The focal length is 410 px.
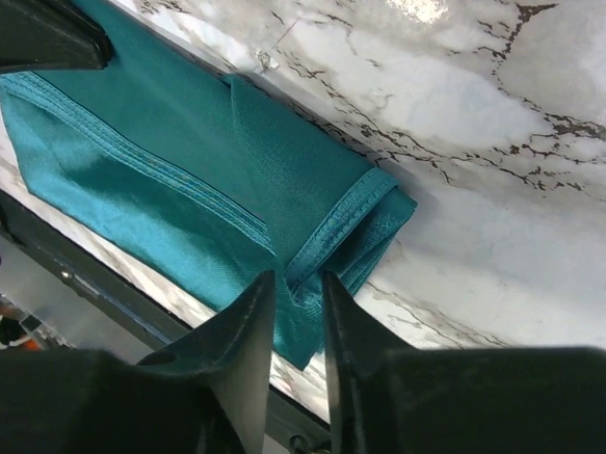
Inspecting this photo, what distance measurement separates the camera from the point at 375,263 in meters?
0.158

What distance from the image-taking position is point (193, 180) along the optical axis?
192 millimetres

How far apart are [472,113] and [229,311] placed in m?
0.084

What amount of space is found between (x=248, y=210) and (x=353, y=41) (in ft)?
0.303

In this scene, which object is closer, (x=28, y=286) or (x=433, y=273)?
(x=433, y=273)

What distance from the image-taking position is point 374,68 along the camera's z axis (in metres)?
0.117

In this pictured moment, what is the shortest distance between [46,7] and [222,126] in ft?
0.251

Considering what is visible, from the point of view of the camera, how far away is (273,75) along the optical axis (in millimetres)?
138

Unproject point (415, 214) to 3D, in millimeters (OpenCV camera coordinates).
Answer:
(40, -4, 144)

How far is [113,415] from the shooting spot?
0.129 feet

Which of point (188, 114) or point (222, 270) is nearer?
point (188, 114)

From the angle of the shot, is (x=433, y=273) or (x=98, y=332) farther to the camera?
(x=98, y=332)

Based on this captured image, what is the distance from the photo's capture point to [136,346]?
1.674 feet

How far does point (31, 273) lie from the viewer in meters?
0.573

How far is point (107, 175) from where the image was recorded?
0.753 ft

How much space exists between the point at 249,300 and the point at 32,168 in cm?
23.3

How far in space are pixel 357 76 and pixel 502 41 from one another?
4.1 cm

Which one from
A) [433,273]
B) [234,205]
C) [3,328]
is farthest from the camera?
[3,328]

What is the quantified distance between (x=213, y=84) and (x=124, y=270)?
260 mm

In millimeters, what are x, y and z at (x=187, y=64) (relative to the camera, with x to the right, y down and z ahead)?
(-43, -60, 151)

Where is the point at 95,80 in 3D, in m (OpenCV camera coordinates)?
(-0.093, -0.066, 0.185)

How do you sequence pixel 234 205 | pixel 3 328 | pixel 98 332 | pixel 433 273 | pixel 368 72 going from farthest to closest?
pixel 3 328 > pixel 98 332 > pixel 234 205 > pixel 433 273 > pixel 368 72

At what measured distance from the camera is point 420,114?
0.390ft
